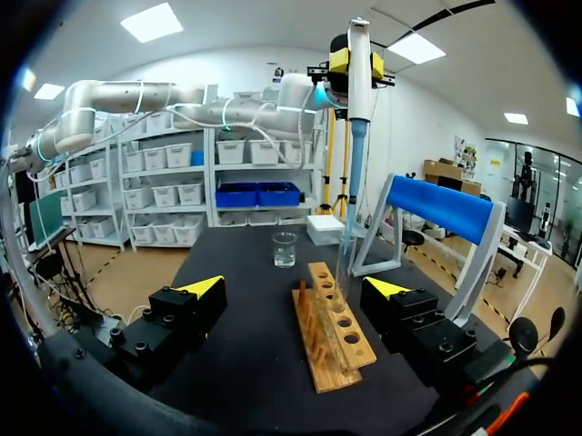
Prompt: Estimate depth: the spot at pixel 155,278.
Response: Close to 139.8 centimeters.

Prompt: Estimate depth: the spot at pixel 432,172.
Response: Close to 253.7 centimeters.

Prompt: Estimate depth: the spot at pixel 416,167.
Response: Close to 277.3 centimeters.

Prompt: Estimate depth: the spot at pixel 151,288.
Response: Close to 125.6 centimeters.

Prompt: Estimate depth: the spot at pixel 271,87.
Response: Close to 203.4 centimeters.

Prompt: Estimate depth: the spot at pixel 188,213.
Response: Close to 205.6 centimeters.

